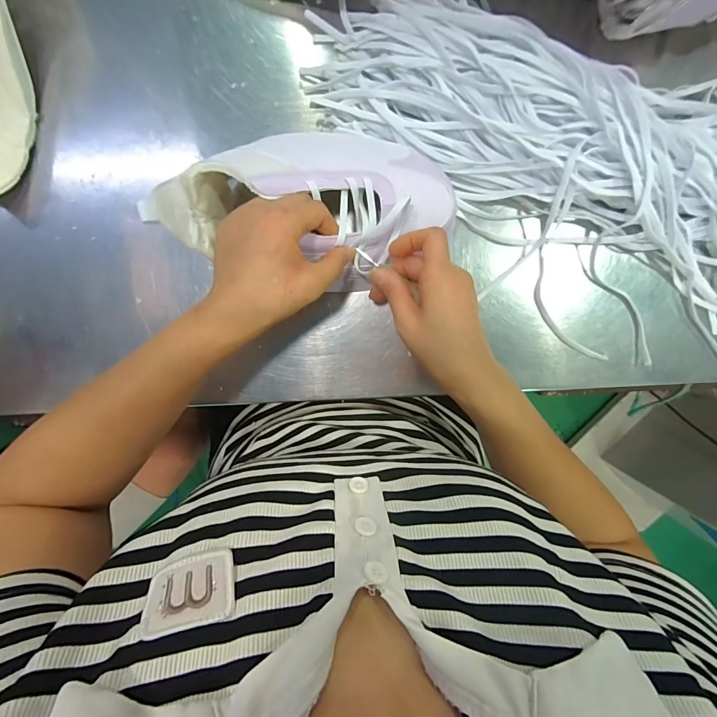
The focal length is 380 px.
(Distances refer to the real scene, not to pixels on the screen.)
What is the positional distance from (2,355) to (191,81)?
342mm

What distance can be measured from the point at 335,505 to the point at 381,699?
84 millimetres

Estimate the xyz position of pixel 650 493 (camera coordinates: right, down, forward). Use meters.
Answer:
(0.821, 0.380, 1.070)

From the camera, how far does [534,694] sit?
143 millimetres

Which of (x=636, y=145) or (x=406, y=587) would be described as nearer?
(x=406, y=587)

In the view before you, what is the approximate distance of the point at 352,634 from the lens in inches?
6.71

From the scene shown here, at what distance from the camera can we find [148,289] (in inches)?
14.84

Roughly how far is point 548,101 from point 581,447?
1.069 m

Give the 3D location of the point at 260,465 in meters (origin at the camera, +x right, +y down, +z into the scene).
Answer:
(-0.064, 0.070, 0.245)

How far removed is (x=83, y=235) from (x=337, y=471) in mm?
353

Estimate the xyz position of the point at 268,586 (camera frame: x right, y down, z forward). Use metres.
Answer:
(-0.043, 0.109, 0.180)

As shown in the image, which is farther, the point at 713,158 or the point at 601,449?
the point at 601,449

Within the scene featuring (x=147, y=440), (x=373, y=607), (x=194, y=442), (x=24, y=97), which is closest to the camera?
(x=373, y=607)

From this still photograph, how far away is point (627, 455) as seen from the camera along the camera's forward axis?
1.057m

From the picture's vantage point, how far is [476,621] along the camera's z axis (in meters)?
0.173

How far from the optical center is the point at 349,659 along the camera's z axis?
0.535 feet

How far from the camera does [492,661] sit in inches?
5.92

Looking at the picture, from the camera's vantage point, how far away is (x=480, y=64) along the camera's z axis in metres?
0.316

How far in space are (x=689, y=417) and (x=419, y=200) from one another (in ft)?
3.598

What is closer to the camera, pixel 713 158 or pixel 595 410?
pixel 713 158

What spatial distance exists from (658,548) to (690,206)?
146.8cm

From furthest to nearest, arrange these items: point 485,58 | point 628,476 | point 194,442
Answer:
point 628,476 → point 194,442 → point 485,58

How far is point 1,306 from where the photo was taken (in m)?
0.384
